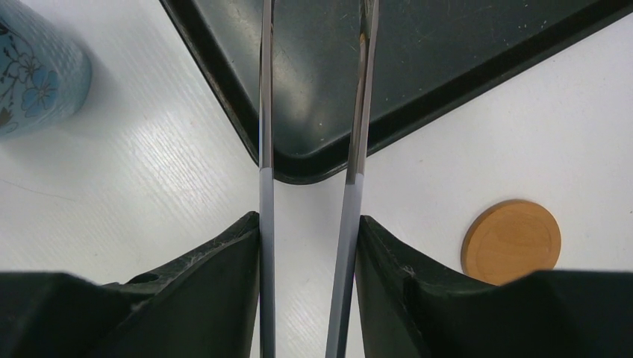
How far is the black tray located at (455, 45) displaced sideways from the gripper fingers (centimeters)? Best guess: 10.6 cm to the right.
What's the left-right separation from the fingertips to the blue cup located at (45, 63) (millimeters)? Looks like 121 mm to the left.
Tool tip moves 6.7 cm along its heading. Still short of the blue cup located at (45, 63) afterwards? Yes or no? no
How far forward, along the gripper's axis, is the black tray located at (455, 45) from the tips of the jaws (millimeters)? 144 mm in the pointing direction.
